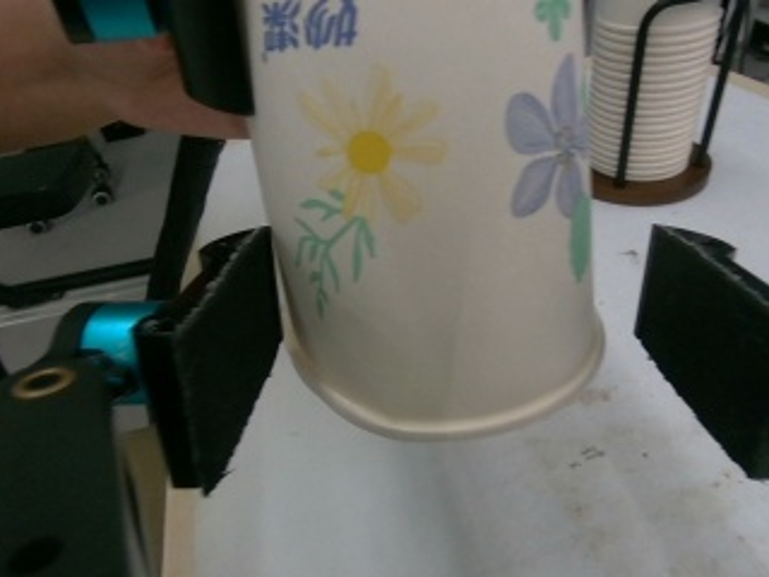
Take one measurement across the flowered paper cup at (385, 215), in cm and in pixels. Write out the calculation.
Actual span ≈ 5.7 cm
Edges: (273, 223), (590, 203)
Span in pixels = sqrt((590 - 273)^2 + (223 - 203)^2) = 318 px
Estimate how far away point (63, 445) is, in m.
0.057
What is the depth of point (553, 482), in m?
0.209
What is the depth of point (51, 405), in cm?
6.3
